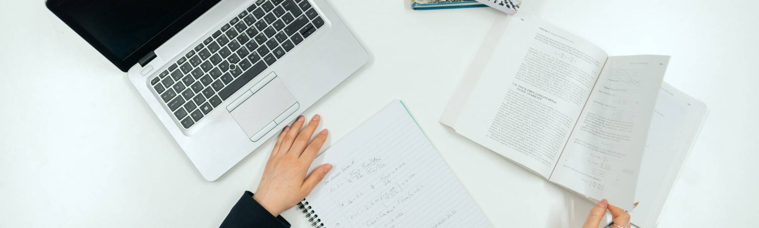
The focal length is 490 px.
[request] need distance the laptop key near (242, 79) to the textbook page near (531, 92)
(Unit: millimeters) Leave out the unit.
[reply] 473
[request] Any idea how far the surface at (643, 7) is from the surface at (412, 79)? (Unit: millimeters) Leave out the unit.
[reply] 441
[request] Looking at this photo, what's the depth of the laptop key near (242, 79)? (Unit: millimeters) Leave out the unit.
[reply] 768
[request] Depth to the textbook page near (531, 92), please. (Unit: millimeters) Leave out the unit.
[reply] 815
